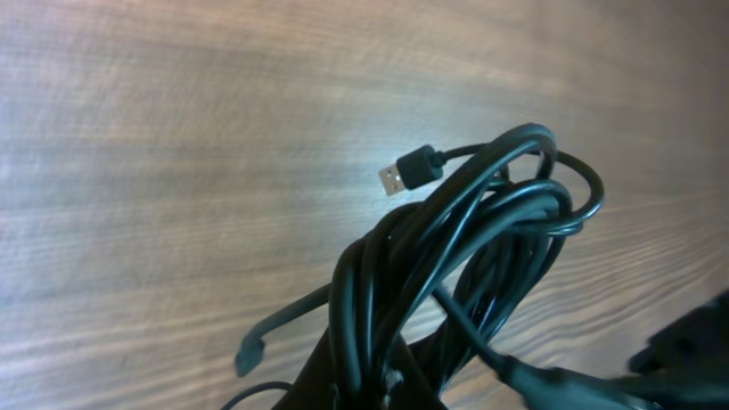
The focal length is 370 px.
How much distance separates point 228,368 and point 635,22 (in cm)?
55.2

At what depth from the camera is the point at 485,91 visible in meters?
0.301

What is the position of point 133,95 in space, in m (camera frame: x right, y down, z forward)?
(-0.109, -0.052, 0.173)

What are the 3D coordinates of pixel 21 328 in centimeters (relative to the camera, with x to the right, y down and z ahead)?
(-14.6, 5.2, 15.5)

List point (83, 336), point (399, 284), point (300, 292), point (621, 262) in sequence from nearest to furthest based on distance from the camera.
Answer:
point (399, 284) → point (83, 336) → point (300, 292) → point (621, 262)

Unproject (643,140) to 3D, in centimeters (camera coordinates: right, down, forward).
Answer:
(34.9, -8.2, 45.9)

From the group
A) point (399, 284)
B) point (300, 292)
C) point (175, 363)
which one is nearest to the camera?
point (399, 284)

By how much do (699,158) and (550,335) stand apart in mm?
437

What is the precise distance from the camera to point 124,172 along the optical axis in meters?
0.172

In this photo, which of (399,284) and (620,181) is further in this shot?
(620,181)

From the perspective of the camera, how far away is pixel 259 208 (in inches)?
8.15

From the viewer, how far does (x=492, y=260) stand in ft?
0.409

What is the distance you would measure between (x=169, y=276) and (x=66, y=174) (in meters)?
0.064

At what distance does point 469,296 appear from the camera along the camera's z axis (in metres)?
0.129

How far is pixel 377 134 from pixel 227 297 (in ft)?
0.447

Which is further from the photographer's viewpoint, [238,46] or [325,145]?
[325,145]

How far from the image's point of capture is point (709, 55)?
0.567m

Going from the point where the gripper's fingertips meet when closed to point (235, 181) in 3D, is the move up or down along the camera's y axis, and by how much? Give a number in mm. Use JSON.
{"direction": "up", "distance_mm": 47}

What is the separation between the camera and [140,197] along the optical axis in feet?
0.578

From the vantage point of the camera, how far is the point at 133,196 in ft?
0.573

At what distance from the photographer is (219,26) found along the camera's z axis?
19.2 cm

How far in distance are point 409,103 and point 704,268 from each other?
2.149 feet

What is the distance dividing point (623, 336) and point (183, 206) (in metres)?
0.523

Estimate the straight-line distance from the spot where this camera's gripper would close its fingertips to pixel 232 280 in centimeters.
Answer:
12.8

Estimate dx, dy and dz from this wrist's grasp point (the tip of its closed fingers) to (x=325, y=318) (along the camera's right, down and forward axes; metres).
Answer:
(-0.024, 0.037, 0.137)

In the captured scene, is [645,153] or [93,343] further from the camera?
[645,153]

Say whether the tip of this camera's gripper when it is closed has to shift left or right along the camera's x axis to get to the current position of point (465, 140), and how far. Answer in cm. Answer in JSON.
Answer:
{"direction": "right", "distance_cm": 8.0}
